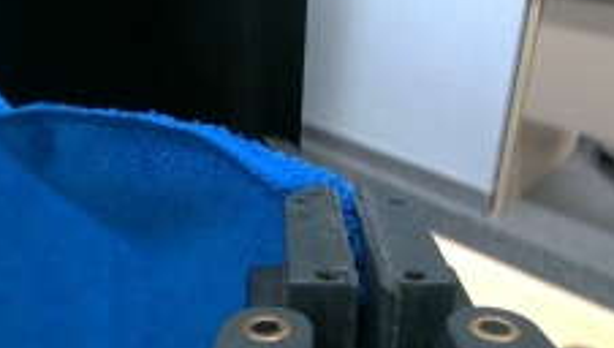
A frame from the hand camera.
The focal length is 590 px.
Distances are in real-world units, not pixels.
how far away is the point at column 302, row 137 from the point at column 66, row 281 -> Roughly 1.97 metres in a straight line.
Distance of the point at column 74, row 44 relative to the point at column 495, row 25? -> Roughly 1.09 metres.
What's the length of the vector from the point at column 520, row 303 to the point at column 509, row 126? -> Roughly 1.17 metres.
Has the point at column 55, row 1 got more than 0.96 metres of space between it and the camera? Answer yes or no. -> Yes
